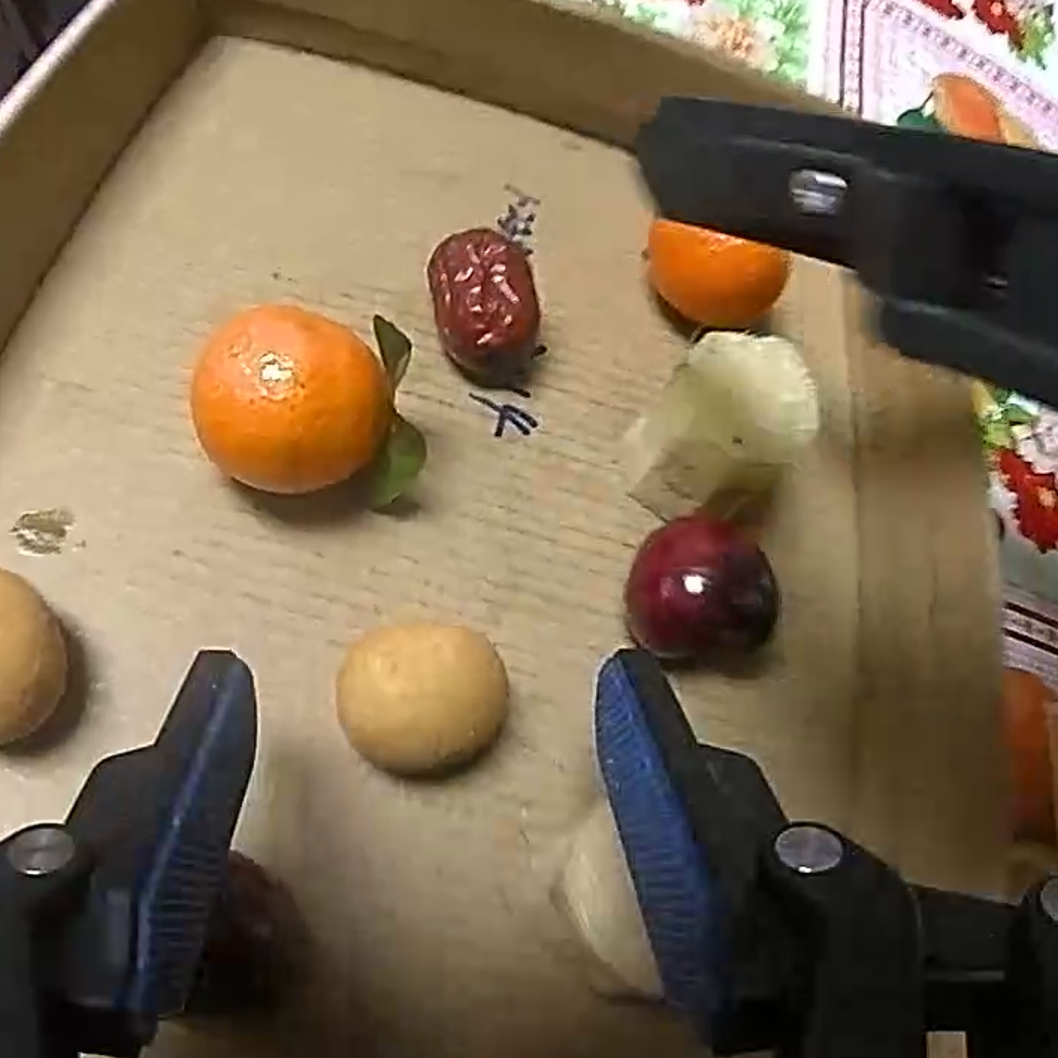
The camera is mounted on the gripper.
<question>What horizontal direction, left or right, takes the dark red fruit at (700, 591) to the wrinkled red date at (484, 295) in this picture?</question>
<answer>left</answer>
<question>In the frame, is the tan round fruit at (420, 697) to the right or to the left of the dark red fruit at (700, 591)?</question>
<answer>left</answer>
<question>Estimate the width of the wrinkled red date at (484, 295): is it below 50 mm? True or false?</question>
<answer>true</answer>
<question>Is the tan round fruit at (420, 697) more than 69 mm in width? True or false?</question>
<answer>false</answer>
